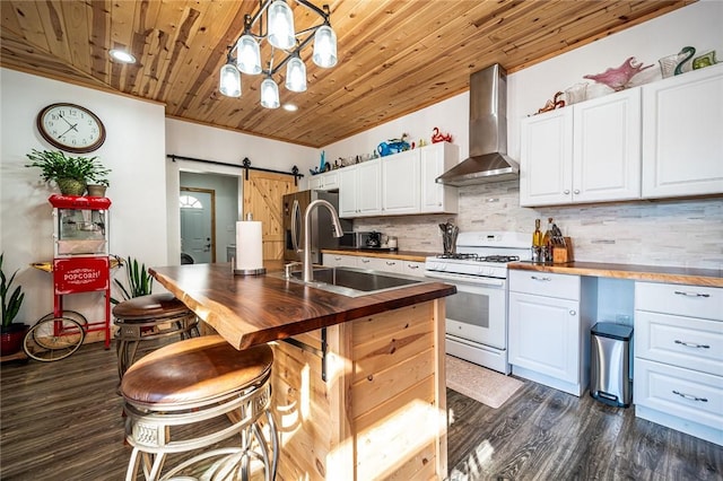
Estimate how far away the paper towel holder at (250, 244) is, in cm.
176.0
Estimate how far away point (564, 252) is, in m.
2.488
